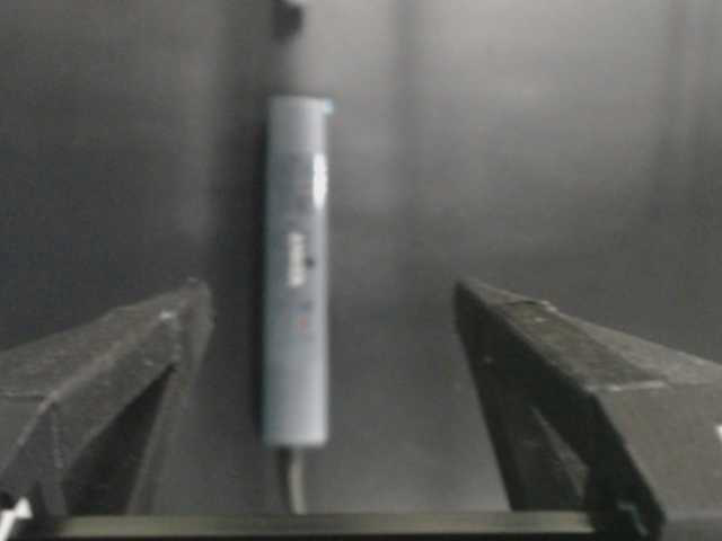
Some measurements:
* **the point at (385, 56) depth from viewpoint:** 32.4 cm.
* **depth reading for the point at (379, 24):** 32.5 cm.
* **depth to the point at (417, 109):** 32.5 cm.
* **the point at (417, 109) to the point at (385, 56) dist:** 2.8 cm.
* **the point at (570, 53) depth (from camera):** 34.7 cm.
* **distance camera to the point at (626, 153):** 34.8 cm.
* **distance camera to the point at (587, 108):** 34.6 cm.
